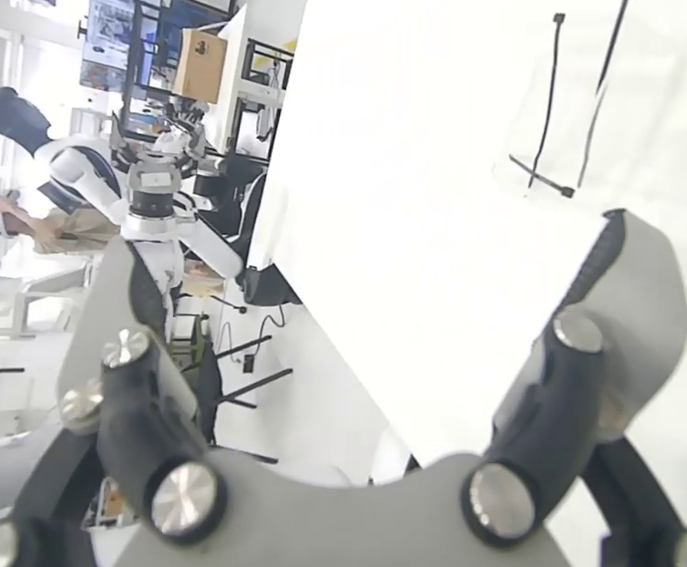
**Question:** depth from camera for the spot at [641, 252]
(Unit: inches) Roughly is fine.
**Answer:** approximately 3 inches

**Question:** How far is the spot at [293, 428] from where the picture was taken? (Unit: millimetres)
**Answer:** approximately 2363 millimetres

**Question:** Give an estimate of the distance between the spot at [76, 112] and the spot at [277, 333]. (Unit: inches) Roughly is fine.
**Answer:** approximately 167 inches

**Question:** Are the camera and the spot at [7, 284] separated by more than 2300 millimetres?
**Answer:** yes

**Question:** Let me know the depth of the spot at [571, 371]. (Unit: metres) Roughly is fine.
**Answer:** approximately 0.07 metres

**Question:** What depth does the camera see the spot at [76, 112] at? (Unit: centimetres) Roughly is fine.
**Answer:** approximately 478 centimetres

